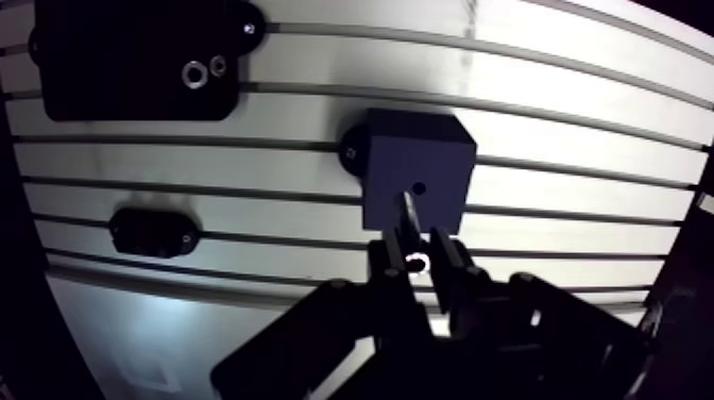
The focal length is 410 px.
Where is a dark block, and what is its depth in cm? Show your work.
Pixel: (422, 146)
Endpoints: (366, 168), (471, 174)
Size in pixels = sqrt((471 - 366)^2 + (174 - 168)^2) = 105 px
Physical size: about 7.5 cm
Depth = focal length * physical size / size in pixels = 410 * 7.5 / 105 = 29.3 cm
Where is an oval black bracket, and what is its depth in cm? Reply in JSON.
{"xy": [152, 232], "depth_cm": 37.4}
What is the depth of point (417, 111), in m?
0.329
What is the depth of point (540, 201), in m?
0.367
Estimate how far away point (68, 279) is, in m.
0.421
